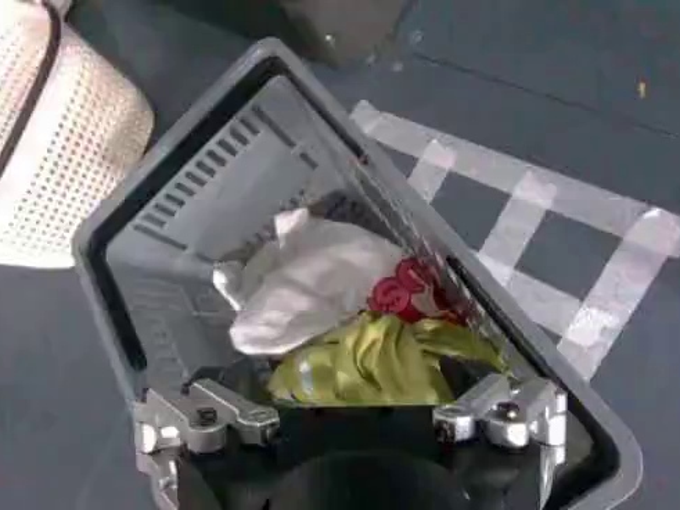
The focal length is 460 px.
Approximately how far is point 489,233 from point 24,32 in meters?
0.703

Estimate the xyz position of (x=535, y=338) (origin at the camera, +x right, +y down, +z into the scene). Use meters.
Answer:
(0.114, 0.049, 0.270)

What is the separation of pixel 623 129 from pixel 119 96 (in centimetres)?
65.6

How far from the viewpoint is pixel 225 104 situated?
42.0cm

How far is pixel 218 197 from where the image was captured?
0.490 metres

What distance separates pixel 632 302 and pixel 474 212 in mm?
177

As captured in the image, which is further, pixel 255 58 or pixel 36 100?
pixel 36 100

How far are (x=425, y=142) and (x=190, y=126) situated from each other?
0.941 ft

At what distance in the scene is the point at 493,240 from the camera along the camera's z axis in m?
0.505

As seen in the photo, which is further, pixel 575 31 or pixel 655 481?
pixel 575 31

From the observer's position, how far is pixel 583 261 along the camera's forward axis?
466 millimetres

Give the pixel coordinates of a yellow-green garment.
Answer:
[366,363]

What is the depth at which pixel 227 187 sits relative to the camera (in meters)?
0.488

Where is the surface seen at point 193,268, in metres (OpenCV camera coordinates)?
(-0.174, 0.016, 0.535)

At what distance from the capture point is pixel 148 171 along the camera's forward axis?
43.0 cm

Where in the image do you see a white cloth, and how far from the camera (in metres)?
[297, 286], 0.470 metres

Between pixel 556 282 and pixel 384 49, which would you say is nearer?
pixel 556 282

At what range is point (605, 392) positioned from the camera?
0.432 metres

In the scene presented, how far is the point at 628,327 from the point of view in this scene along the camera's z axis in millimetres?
439
